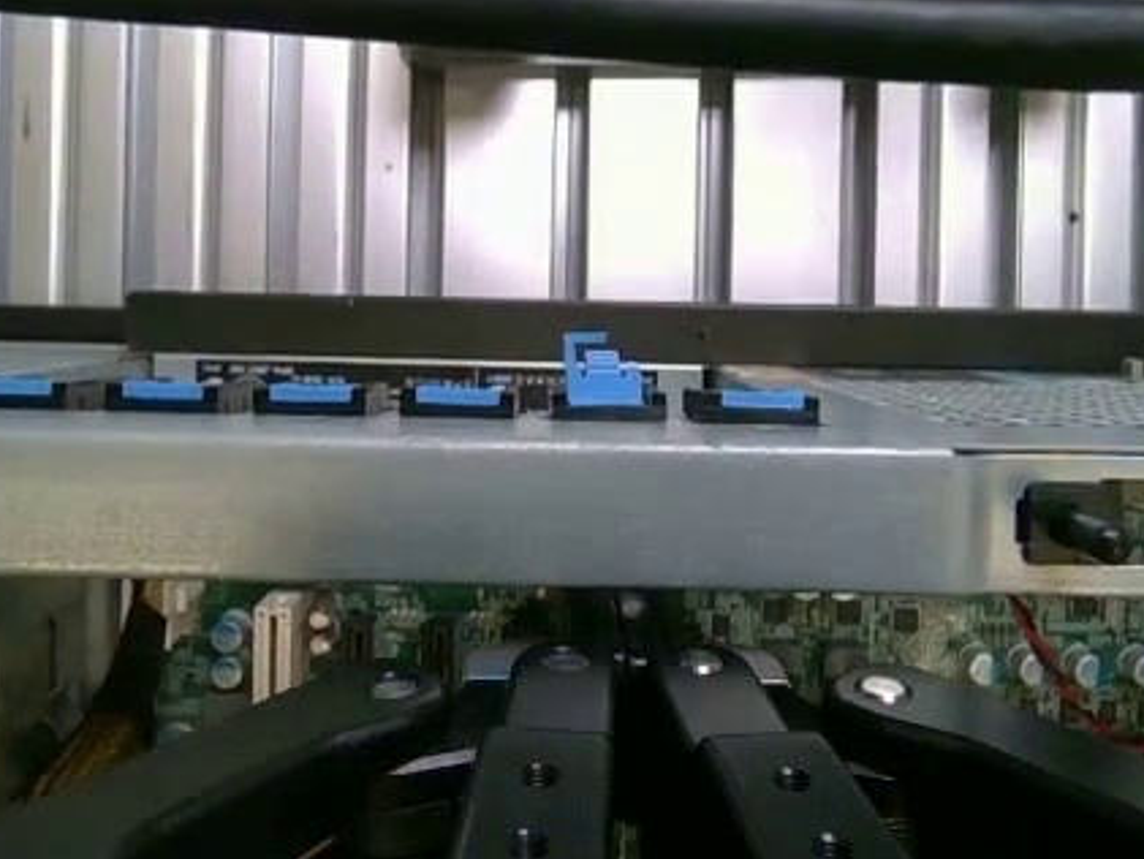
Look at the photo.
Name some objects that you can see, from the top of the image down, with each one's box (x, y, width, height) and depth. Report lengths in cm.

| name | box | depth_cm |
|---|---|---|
| blue plastic clip | [562, 332, 85, 76] | 15.4 |
| black connector | [103, 378, 155, 35] | 14.2 |
| blue plastic clip | [266, 381, 93, 24] | 14.5 |
| black connector | [253, 381, 133, 35] | 14.4 |
| blue plastic clip | [416, 383, 87, 27] | 14.4 |
| black connector | [399, 383, 120, 36] | 14.3 |
| blue plastic clip | [720, 389, 87, 24] | 14.3 |
| black connector | [682, 389, 139, 38] | 14.2 |
| black connector | [1016, 484, 117, 81] | 12.1 |
| black connector | [418, 614, 39, 71] | 27.2 |

